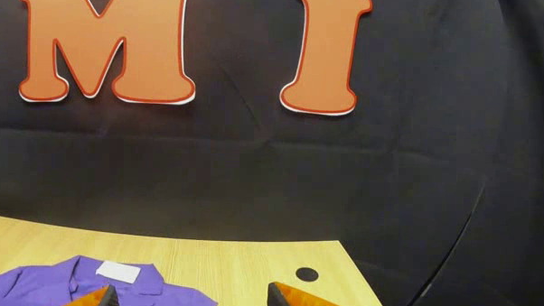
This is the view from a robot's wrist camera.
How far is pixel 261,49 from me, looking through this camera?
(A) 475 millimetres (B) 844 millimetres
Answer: A
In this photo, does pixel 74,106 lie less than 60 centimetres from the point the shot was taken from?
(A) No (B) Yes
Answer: B
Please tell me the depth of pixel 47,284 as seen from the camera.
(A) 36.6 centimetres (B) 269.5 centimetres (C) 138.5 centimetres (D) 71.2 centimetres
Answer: A
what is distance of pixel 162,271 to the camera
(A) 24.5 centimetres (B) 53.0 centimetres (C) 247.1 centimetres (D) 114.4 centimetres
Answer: B
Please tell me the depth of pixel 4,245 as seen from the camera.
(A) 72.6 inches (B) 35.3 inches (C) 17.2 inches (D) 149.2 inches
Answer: C
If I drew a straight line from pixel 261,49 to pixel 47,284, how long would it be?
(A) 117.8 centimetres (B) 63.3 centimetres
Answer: B
